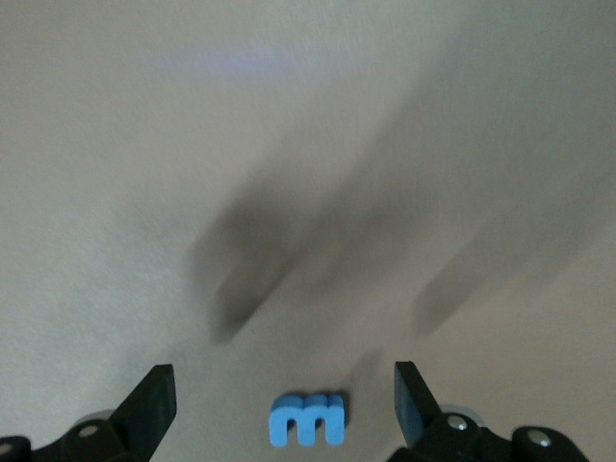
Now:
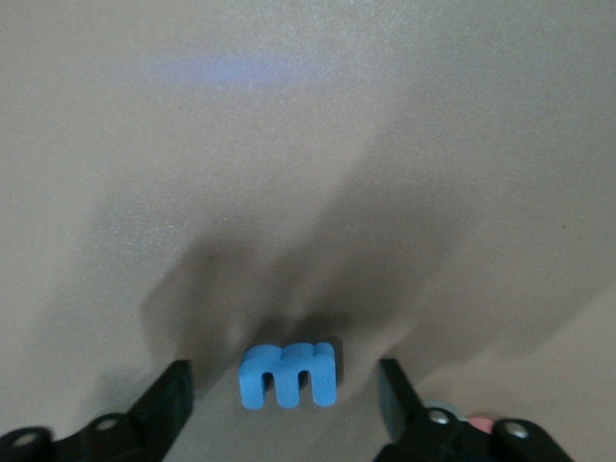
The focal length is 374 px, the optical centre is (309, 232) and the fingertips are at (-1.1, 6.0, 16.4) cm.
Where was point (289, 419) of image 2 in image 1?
[306, 454]
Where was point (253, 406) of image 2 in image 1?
[279, 444]
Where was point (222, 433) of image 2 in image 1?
out of view
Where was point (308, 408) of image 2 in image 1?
[322, 446]
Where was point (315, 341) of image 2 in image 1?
[329, 393]
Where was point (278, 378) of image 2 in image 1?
[299, 423]
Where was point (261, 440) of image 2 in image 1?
out of view
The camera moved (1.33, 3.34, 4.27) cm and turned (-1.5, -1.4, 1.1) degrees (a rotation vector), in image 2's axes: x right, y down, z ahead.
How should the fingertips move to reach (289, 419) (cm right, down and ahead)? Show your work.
In image 1: (306, 454)
Lens distortion: small
Without the rotation = (306, 454) rotated by (1.5, 1.4, -1.1) degrees = (319, 441)
Shift in x = 319 - 289 = 30 px
Pixels from centre = 319 - 309 = 10 px
Depth = (focal length * move right - pixels from centre * move ahead) / shift = (374 * 1.33 - 10 * 4.27) / 30 = (497.42 - 42.7) / 30 = 454.72 / 30 = 15.2 cm
Right of the camera = (x - centre x) * depth / focal length = (289 - 309) * 15.2 / 374 = -0.8 cm
Down from the camera = (y - centre y) * depth / focal length = (419 - 232) * 15.2 / 374 = 7.6 cm
From the fingertips = (right, down, depth) - fingertips = (-0.8, 7.6, 15.2) - (-1.1, 6.0, 16.4) = (0.3, 1.6, -1.2) cm
Would the fingertips close on that exact spot? maybe
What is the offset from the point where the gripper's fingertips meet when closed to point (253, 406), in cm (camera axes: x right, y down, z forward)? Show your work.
In image 1: (279, 444)
Lens distortion: small
Without the rotation = (279, 444) rotated by (1.5, 1.4, -1.1) degrees = (292, 431)
Shift in x = 292 - 253 = 39 px
Pixels from centre = 292 - 309 = -17 px
Depth = (focal length * move right - pixels from centre * move ahead) / shift = (374 * 1.33 - (-17) * 4.27) / 39 = (497.42 - (-72.59)) / 39 = 570.01 / 39 = 14.6 cm
Right of the camera = (x - centre x) * depth / focal length = (253 - 309) * 14.6 / 374 = -2.2 cm
Down from the camera = (y - centre y) * depth / focal length = (406 - 232) * 14.6 / 374 = 6.8 cm
From the fingertips = (right, down, depth) - fingertips = (-2.2, 6.8, 14.6) - (-1.1, 6.0, 16.4) = (-1.1, 0.8, -1.8) cm
Would the fingertips close on that exact spot? yes
